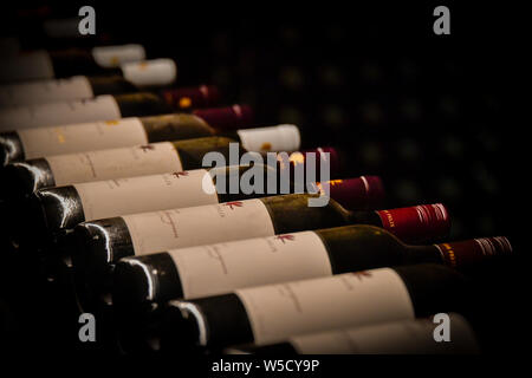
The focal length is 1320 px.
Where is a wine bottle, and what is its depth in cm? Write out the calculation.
Position in the image: (277, 262)
Endpoints: (89, 280), (507, 241)
Apparent size = sqrt((507 - 89)**2 + (280 - 241)**2) = 420 px
Actual size ~ 28.5 cm
Distance from the camera = focal length * actual size / apparent size = 1320 * 28.5 / 420 = 89.6 cm
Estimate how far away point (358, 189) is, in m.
1.072
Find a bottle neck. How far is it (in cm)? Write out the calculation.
Position in the image: (416, 222)
Endpoints: (380, 220), (449, 225)
Apparent size = sqrt((449 - 380)**2 + (225 - 220)**2) = 69 px
Actual size ~ 5.3 cm
Distance from the camera = focal length * actual size / apparent size = 1320 * 5.3 / 69 = 101.4 cm
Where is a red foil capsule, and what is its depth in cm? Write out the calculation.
Position in the image: (474, 251)
Endpoints: (441, 255), (511, 246)
Apparent size = sqrt((511 - 441)**2 + (255 - 246)**2) = 71 px
Actual size ~ 5.0 cm
Distance from the camera = focal length * actual size / apparent size = 1320 * 5.0 / 71 = 93.0 cm
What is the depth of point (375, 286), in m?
0.853
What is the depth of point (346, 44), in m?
1.228
